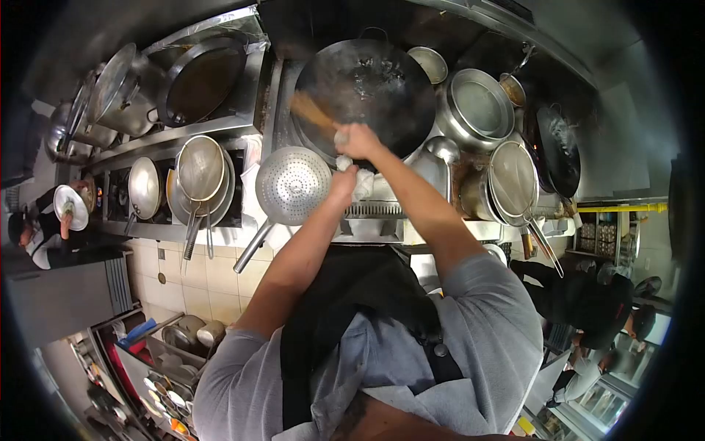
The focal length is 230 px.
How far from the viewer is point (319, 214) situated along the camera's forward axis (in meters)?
0.509

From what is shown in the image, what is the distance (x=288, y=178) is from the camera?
0.773 m

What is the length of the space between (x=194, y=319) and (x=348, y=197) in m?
1.774

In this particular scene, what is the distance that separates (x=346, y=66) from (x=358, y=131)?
338 millimetres

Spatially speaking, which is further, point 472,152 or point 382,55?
point 472,152

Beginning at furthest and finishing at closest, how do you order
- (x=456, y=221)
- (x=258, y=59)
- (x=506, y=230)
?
(x=506, y=230), (x=258, y=59), (x=456, y=221)

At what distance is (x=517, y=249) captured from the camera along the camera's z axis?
4.883 ft

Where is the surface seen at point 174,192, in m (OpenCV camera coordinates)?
(-0.673, -0.073, 0.717)

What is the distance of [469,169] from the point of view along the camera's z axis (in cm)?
80.0

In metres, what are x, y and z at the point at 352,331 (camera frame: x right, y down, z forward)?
(0.012, 0.159, 0.265)

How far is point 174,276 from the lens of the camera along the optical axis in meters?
1.488

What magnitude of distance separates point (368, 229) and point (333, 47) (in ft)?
2.128

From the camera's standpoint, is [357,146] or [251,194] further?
[251,194]

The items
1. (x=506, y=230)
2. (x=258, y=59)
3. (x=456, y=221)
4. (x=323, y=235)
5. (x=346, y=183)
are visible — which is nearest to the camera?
(x=456, y=221)

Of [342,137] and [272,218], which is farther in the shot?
[272,218]

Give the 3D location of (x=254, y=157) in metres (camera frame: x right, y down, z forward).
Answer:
(-0.332, -0.198, 0.781)

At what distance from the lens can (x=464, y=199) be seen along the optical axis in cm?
81.0

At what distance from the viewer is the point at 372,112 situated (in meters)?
0.725

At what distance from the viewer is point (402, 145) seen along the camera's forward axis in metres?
0.661

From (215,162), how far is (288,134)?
1.002 ft

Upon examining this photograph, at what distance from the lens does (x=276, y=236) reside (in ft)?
2.394

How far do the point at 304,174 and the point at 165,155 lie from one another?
2.134 ft

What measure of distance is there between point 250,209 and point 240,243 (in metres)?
0.210
